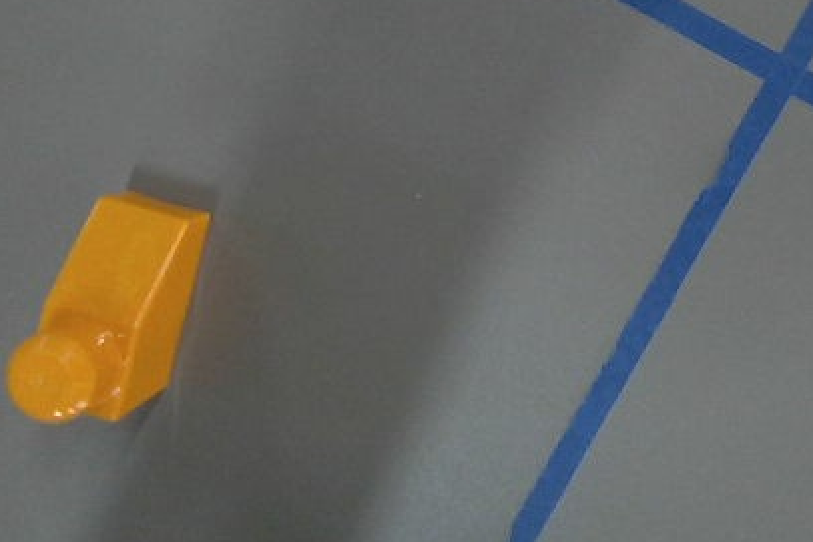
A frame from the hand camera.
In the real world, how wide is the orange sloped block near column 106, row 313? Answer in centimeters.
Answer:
4.6
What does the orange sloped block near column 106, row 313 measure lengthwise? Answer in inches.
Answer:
2.9
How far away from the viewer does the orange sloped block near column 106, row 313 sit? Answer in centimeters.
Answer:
28.7
